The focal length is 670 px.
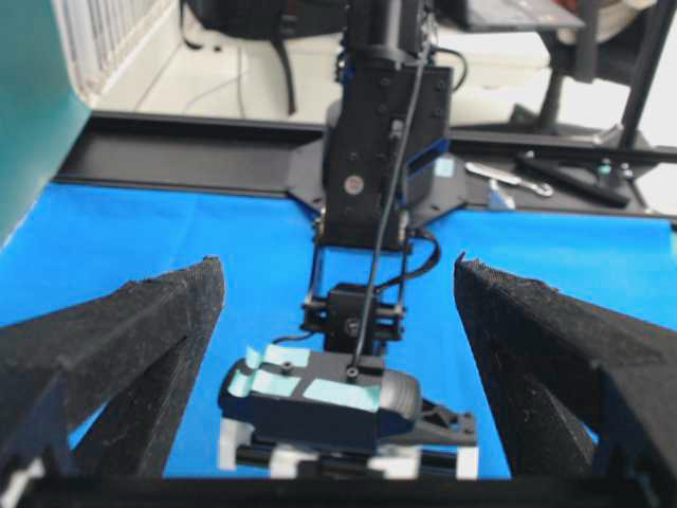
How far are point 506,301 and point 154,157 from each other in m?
0.79

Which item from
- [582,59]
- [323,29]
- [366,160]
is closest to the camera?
[366,160]

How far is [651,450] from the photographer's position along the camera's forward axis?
86 millimetres

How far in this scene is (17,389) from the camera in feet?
0.30

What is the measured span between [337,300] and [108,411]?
26.2cm

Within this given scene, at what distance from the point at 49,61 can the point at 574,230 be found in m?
0.65

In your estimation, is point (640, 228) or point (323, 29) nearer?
point (640, 228)

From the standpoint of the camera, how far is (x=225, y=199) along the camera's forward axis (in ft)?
2.54

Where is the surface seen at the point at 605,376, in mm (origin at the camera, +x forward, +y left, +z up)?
(91, -38, -17)

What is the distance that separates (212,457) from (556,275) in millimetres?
390

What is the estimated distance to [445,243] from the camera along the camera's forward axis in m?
0.72

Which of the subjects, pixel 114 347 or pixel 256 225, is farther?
pixel 256 225

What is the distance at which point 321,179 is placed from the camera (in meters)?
0.78

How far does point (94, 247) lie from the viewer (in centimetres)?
68.9

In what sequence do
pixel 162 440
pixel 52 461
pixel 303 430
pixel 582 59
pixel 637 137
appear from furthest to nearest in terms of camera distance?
pixel 582 59 → pixel 637 137 → pixel 303 430 → pixel 162 440 → pixel 52 461

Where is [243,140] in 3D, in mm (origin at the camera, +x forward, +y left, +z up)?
(911, 112, 148)

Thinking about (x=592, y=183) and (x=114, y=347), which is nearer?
(x=114, y=347)

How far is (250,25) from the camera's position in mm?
1415

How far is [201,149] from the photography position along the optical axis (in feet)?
2.90

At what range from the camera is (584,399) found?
9.5 cm

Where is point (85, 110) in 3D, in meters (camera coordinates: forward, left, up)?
(0.917, 0.329, 0.190)

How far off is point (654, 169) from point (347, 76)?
648 millimetres

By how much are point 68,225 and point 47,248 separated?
0.140 ft
